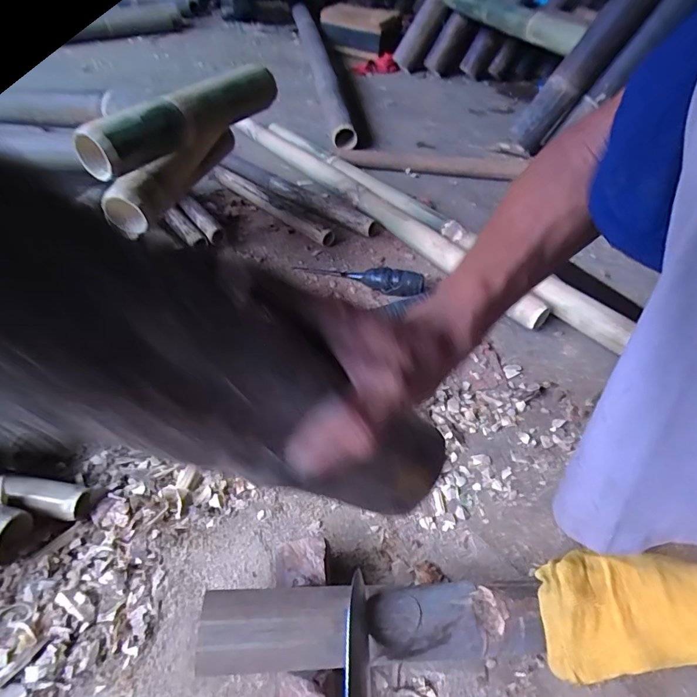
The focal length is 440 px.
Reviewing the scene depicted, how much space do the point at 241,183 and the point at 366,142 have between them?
30.9 cm

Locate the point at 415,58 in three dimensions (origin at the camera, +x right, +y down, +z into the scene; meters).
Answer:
(0.182, -0.792, 1.207)

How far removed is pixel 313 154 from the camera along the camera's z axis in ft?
2.949

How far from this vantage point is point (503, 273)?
0.256 meters

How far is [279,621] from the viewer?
30.8 centimetres

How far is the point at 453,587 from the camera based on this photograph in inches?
13.60

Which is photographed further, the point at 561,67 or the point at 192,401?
the point at 561,67

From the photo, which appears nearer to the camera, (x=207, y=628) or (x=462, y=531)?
(x=207, y=628)

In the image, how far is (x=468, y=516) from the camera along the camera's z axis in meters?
0.446

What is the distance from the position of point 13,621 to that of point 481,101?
1.360 m

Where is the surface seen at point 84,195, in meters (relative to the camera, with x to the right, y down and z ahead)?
(-0.363, -0.211, 0.605)

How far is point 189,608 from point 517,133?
101.3 cm

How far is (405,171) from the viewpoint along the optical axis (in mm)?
898

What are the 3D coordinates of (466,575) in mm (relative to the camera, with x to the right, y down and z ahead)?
(109, 211, 410)

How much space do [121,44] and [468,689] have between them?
6.421 ft

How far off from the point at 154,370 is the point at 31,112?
0.687 metres

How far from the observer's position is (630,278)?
2.286ft

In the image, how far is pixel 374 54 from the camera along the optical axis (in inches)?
53.04

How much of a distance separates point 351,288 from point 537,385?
0.283 metres

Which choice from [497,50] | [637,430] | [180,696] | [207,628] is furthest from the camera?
[497,50]

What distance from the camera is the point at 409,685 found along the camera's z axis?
0.349 m

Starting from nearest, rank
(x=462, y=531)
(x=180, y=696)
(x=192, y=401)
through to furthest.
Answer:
(x=192, y=401), (x=180, y=696), (x=462, y=531)

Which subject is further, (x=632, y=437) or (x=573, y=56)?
(x=573, y=56)
